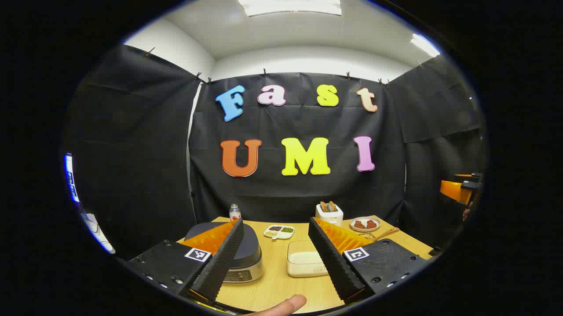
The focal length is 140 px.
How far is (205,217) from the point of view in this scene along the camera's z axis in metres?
0.921

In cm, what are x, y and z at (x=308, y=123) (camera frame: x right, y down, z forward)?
(19.7, -28.9, 93.9)

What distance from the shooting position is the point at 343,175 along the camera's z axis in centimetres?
87.4

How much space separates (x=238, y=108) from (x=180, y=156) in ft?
1.995

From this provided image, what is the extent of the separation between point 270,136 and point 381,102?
101.8 cm

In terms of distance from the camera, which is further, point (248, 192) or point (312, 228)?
point (248, 192)

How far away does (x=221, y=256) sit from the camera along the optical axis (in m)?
0.064

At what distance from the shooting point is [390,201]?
73.2cm

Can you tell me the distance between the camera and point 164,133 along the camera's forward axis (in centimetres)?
71.7

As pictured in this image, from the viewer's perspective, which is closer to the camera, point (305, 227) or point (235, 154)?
point (305, 227)

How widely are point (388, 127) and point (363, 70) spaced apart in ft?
2.746

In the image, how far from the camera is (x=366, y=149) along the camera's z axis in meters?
0.862

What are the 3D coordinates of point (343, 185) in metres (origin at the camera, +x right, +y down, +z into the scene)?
(0.424, 0.205, 0.871)

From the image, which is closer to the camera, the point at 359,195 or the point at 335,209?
the point at 335,209

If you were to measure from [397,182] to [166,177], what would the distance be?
1645 millimetres

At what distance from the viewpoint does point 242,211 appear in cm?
90.0

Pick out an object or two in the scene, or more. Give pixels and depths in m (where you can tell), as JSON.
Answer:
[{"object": "rice cooker", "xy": [239, 259]}, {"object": "wooden table", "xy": [275, 287]}, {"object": "toaster", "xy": [329, 213], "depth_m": 0.591}, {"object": "lidded rice container", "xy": [304, 263]}, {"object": "divided snack dish", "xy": [279, 231], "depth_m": 0.662}]

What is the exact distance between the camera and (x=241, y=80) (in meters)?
1.003
